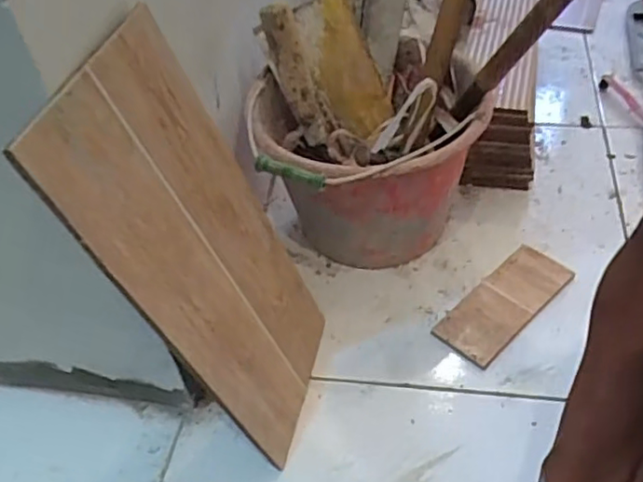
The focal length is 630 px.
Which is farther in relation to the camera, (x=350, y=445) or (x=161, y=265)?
(x=350, y=445)

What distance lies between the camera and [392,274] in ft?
2.57

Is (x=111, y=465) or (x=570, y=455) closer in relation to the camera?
(x=570, y=455)

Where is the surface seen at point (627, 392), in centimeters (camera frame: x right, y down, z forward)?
(17.8, 8.8, 35.4)

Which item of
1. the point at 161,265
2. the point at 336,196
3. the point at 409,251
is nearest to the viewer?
the point at 161,265

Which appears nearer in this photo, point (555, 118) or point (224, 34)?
point (224, 34)

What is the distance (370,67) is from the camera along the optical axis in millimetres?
757

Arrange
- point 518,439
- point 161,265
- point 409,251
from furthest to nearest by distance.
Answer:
point 409,251
point 518,439
point 161,265

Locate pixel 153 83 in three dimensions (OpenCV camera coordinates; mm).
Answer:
(-131, -123, 508)

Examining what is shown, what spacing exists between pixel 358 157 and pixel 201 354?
259 mm

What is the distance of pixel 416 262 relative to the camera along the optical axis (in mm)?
799

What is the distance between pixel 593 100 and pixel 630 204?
257 millimetres

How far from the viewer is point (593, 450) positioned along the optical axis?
33.6cm

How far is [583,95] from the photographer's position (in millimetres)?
1045

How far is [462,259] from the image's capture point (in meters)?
0.80

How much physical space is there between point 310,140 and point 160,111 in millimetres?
324

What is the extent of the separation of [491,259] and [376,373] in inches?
8.77

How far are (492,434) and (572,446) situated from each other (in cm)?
29.8

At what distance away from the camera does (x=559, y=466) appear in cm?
34.4

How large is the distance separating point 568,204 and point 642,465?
0.57 m

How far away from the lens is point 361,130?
2.550ft

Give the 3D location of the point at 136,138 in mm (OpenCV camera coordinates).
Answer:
(-138, -76, 482)

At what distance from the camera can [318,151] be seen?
78.3 centimetres
